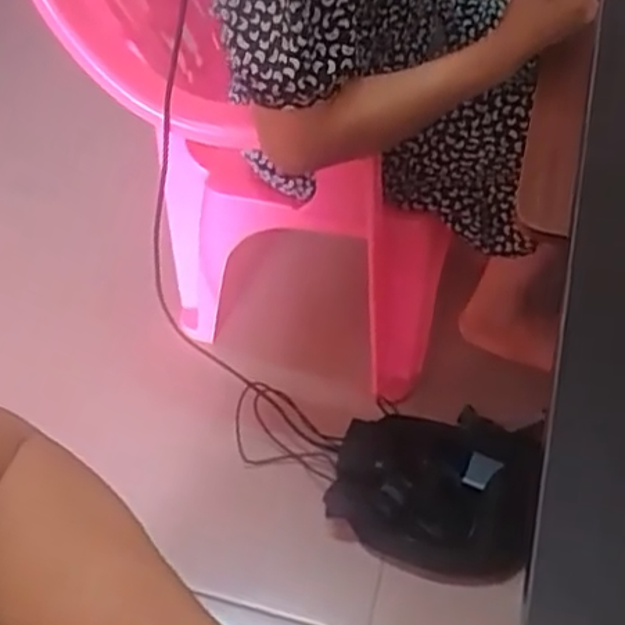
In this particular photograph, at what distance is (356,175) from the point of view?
971 mm

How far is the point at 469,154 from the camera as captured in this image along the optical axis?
0.96 m

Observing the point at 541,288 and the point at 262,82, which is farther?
the point at 541,288

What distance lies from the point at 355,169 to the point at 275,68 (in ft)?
0.82

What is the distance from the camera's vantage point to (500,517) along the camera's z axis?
1032 mm

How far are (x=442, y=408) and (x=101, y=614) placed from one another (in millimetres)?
995

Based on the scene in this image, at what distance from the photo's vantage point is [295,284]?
3.779 feet

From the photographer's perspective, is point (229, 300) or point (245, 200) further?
point (229, 300)

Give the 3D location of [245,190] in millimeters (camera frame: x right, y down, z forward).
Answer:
(-86, -157, 1074)

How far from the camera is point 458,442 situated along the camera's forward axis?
1.15 meters

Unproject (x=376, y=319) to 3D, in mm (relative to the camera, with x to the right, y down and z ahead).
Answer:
(86, 9, 1130)

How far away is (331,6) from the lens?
72.8 centimetres

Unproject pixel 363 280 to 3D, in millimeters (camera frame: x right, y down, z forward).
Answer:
(67, -42, 1092)

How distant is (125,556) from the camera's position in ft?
0.98

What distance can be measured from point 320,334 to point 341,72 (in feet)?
1.66

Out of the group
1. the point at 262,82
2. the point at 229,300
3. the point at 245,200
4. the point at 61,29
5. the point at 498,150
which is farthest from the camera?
the point at 229,300

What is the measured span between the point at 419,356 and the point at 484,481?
7.32 inches

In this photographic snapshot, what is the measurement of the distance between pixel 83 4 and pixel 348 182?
357 millimetres

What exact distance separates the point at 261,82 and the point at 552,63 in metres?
0.33

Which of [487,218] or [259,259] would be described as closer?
[487,218]

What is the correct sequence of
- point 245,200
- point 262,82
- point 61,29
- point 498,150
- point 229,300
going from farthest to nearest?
point 229,300
point 245,200
point 498,150
point 61,29
point 262,82

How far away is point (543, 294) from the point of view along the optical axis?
110.9cm

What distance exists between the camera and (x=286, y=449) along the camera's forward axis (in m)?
1.18
